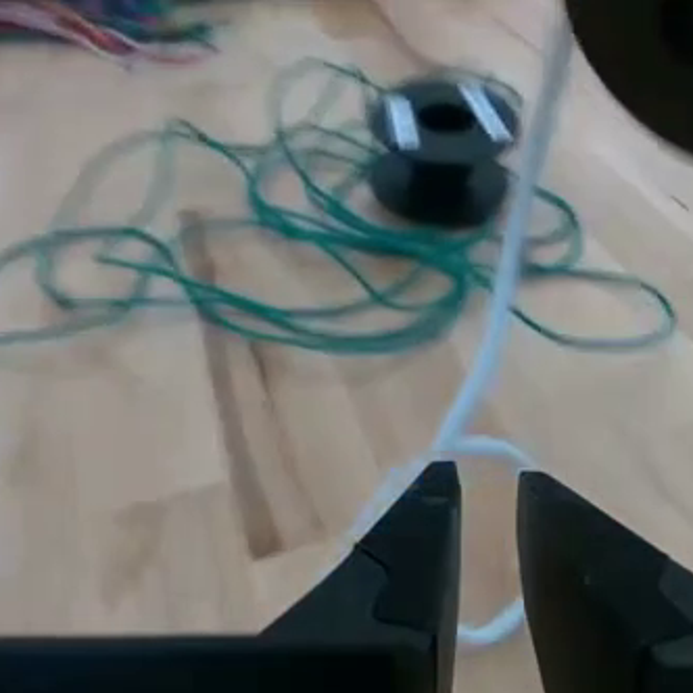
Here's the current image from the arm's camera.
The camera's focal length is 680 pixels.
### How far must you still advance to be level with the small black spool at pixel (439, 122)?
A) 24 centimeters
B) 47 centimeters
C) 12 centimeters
A

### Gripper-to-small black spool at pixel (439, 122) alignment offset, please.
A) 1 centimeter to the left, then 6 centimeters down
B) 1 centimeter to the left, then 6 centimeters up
B

